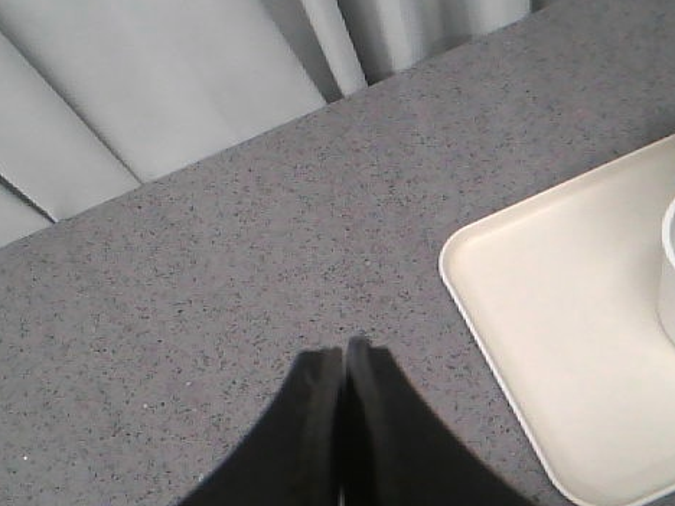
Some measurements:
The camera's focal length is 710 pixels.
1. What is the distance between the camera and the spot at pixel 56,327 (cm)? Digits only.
59.8
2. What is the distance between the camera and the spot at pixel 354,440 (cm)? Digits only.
10.7
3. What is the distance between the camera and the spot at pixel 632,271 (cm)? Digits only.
48.2
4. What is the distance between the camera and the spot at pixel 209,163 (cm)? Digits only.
66.4
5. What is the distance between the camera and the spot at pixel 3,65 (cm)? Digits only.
53.5
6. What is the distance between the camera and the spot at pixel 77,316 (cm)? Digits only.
60.0
